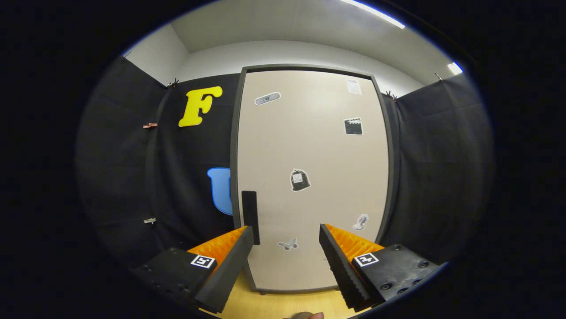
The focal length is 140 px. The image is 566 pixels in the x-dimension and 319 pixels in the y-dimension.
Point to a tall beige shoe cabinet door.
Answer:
(311, 177)

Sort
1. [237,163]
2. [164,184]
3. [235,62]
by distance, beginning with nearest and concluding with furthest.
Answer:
1. [237,163]
2. [164,184]
3. [235,62]

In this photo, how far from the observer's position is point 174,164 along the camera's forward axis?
0.73m

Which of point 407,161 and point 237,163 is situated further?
point 407,161

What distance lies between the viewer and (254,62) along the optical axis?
34.85 inches

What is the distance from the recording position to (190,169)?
29.78 inches

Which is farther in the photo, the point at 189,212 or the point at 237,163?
the point at 189,212

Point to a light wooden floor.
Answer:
(283,303)

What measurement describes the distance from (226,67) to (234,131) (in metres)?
1.05

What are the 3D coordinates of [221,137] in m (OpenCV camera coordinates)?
(-0.391, -0.190, 0.794)

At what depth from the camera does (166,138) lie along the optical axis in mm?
720

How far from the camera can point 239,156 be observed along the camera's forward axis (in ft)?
1.06

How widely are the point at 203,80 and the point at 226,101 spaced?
355 millimetres

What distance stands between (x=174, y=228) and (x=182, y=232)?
0.221 ft

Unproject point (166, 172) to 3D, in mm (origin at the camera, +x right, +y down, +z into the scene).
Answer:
(-785, 55, 713)

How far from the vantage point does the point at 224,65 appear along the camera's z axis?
84.8 centimetres

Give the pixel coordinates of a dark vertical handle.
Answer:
(250, 215)

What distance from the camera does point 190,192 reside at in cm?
74.7

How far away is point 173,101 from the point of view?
0.74 metres

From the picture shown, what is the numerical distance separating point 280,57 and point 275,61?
91 millimetres
